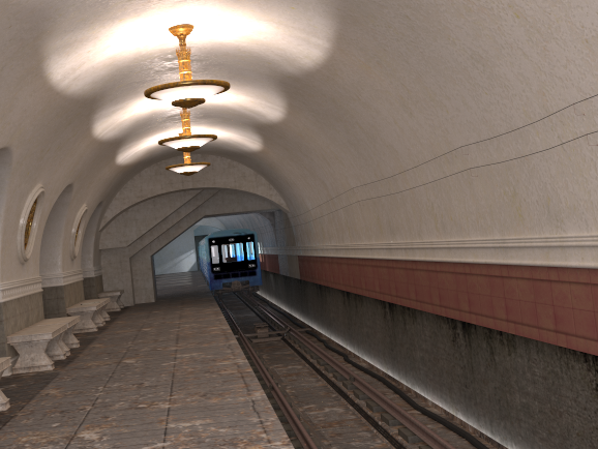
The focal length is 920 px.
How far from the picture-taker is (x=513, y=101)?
303 inches

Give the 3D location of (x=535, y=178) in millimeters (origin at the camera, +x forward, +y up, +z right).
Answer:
(7949, 394, 1985)

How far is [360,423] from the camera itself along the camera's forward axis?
498 inches

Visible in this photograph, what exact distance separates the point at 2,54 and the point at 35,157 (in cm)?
437

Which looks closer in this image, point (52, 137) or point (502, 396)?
point (502, 396)

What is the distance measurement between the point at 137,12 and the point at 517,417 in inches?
225

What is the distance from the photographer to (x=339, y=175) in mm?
16071

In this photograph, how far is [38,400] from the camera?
9.51 meters

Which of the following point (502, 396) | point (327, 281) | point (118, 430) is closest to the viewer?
point (118, 430)

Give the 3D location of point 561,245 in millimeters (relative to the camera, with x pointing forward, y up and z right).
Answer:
(7662, -166, 2110)

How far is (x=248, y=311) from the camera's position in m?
35.2

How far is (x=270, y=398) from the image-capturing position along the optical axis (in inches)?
571

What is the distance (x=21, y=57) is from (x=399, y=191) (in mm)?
5794

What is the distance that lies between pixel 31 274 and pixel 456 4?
940 cm

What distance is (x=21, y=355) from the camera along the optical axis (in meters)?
12.2

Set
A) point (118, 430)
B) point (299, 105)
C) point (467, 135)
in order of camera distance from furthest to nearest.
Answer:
1. point (299, 105)
2. point (467, 135)
3. point (118, 430)

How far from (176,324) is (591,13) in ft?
43.3

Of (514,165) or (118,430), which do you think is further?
(514,165)

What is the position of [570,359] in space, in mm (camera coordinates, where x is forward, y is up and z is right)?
(8096, -1141, 2294)

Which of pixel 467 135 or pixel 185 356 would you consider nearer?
pixel 467 135

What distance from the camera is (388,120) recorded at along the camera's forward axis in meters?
11.3

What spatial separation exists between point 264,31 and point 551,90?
4.51m

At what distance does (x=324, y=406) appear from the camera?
14.2 meters
